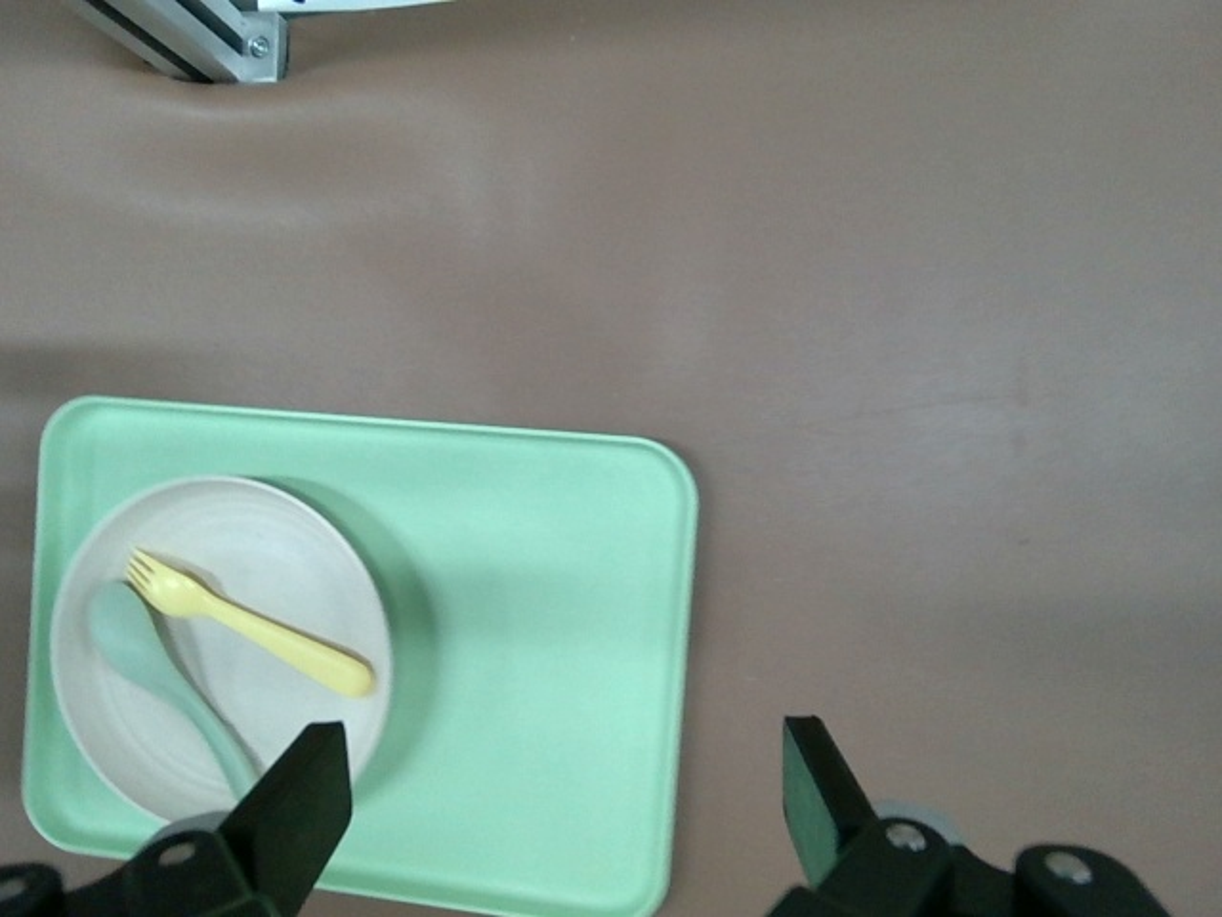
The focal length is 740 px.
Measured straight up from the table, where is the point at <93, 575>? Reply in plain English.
Relative to the table, the height of the point at <93, 575> is 2.1 cm.
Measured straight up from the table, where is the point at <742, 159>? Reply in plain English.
Measured up from the table, the point at <742, 159> is at 0.0 cm.
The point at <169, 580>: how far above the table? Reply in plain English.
Measured up from the table, the point at <169, 580> is at 2.2 cm.
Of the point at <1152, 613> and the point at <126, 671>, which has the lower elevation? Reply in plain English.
The one that's lower is the point at <1152, 613>.
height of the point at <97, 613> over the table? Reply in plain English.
Relative to the table, the height of the point at <97, 613> is 3.0 cm.
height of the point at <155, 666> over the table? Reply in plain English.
Measured up from the table, the point at <155, 666> is at 2.6 cm.
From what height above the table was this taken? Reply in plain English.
The camera is 39.4 cm above the table.
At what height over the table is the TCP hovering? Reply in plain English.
The tool tip's height over the table is 23.4 cm.
